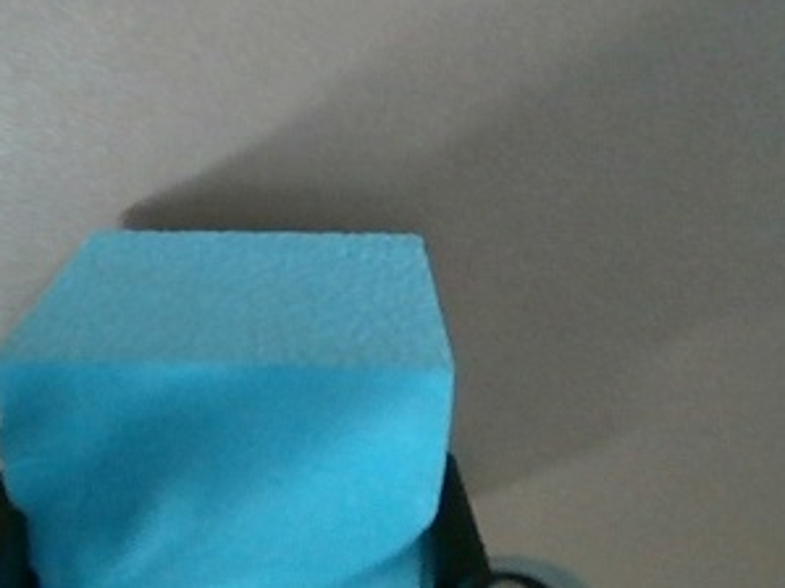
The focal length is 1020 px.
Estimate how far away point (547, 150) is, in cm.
18.2
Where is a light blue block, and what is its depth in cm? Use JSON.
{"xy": [227, 400], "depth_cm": 12.7}
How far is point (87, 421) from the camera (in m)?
0.129
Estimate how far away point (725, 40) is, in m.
0.176
